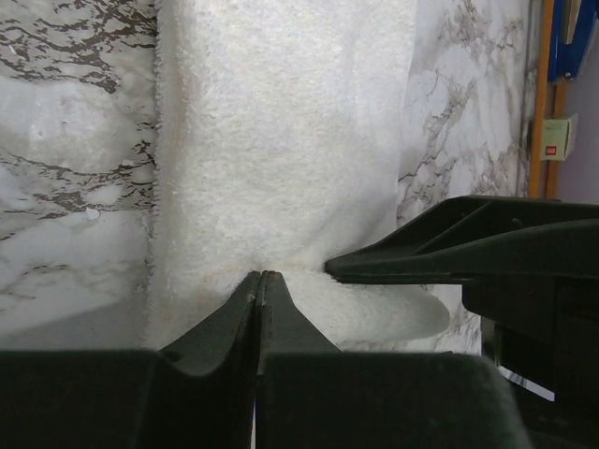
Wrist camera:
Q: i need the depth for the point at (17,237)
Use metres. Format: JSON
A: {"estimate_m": 0.093}
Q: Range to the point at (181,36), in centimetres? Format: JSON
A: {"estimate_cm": 11.7}
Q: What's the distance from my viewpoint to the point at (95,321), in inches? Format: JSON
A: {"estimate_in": 4.4}
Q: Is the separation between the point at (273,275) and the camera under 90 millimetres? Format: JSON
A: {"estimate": false}
